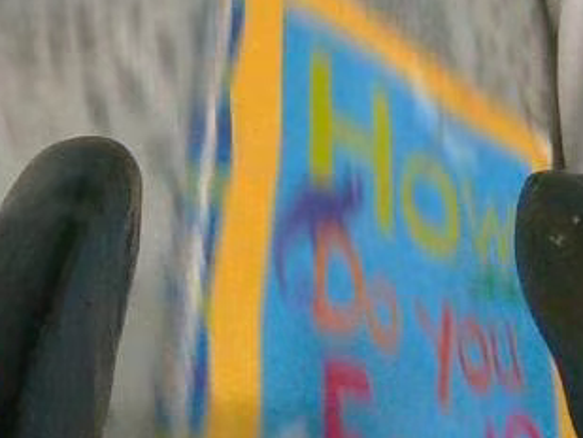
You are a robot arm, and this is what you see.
Is the book @ column 408, row 408 less than 400 mm away from where the picture was taken?
Answer:
yes
How far into the scene is the surface at column 97, row 38, counting from the camera? In millimeters, please. No need to be exact. Number only.
Answer:
160
Is the surface at column 489, row 10 farther from the camera than the surface at column 123, row 229, or is it the other way around?
Answer:
surface at column 489, row 10
How far away does the surface at column 378, row 267 sit from the point where this was shot? In millimeters, please. No need to be exact. Number only.
Answer:
197
Camera distance of the surface at column 276, row 72? In millimeters, please. No need to be exact. Number only.
Answer:
192
Between the surface at column 123, row 229 and the book @ column 408, row 408, what's the distance? In millimeters, please. No need to be exact. Number only.
Answer:
117
